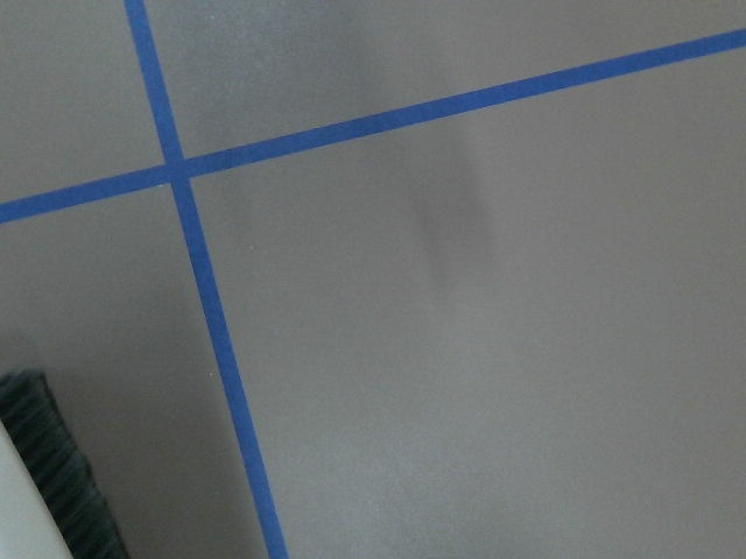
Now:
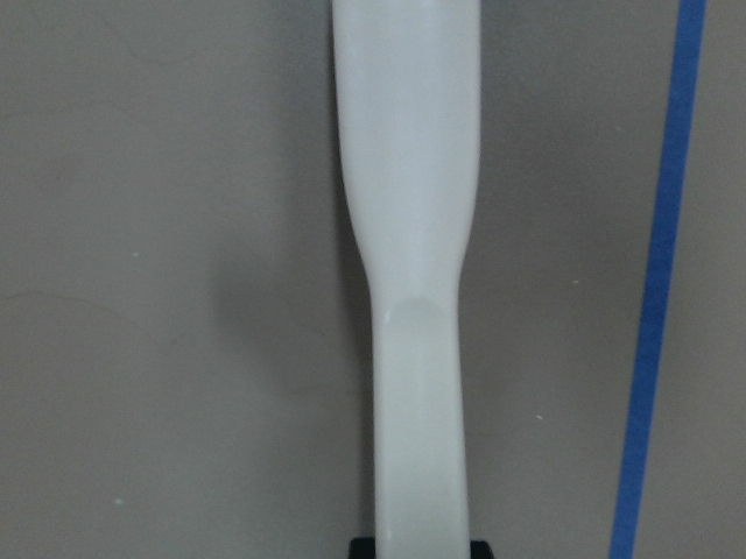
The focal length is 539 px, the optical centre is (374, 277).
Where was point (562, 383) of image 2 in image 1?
out of view
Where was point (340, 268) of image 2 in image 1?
out of view
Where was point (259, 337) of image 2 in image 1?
out of view
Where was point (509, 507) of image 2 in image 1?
out of view
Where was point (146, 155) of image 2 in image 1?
out of view
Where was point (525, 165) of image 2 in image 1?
[166, 538]
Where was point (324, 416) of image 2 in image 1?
out of view
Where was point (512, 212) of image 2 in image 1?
out of view
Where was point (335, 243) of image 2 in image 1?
out of view
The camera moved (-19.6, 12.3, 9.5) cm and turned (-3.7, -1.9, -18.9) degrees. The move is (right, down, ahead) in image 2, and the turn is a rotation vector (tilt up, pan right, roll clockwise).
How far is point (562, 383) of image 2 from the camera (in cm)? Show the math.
In image 1: out of view, so can't triangulate
Estimated depth ≈ 21.5 cm
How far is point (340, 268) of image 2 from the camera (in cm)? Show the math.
In image 1: out of view, so can't triangulate
Estimated depth ≈ 21.1 cm
